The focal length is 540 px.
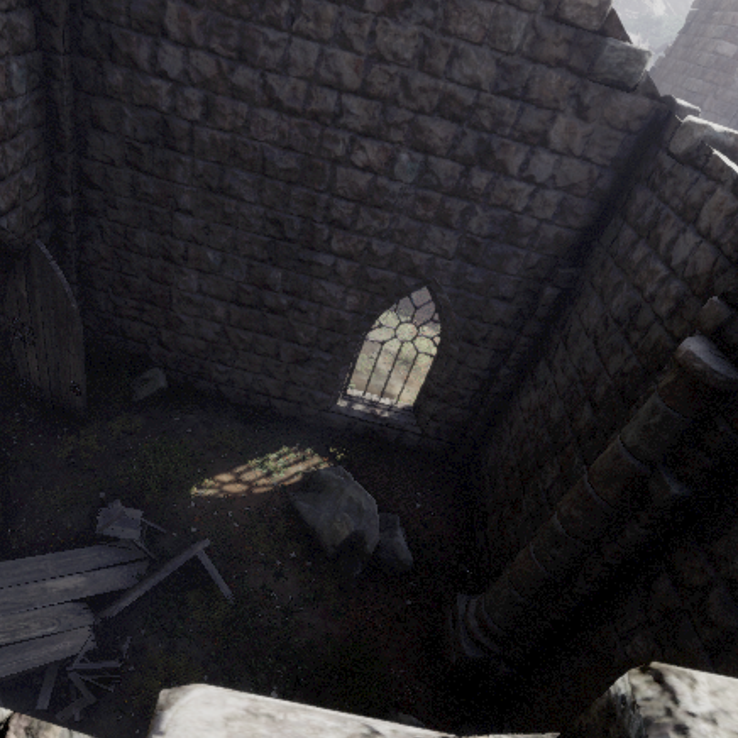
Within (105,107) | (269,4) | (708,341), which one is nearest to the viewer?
(708,341)

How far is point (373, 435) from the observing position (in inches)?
465

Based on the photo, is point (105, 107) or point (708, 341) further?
point (105, 107)

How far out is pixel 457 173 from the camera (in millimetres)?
8982

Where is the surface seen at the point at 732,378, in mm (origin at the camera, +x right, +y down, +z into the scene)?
(3081, 126, 5129)

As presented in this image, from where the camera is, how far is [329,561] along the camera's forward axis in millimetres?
8897

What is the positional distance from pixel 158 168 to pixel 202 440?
4.88 m

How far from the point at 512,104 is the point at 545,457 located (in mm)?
5192

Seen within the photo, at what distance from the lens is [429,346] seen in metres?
15.2

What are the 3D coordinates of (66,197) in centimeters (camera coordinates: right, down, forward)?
(-506, -283, 881)

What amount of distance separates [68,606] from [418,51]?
8.98 metres

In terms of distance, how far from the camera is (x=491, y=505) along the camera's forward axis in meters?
10.1

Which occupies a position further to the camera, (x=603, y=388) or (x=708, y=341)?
(x=603, y=388)

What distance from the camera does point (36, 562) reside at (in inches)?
262

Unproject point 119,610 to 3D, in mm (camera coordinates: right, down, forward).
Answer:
(-3313, 3204, 6524)

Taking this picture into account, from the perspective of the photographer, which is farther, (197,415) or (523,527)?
(197,415)

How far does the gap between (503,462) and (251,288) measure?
18.4 ft

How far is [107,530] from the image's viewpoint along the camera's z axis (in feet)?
24.4

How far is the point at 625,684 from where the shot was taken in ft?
3.93

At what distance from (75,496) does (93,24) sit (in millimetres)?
7083

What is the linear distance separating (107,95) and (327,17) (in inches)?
136

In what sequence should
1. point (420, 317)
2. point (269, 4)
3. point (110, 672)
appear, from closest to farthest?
point (110, 672) → point (269, 4) → point (420, 317)

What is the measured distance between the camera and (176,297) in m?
10.1
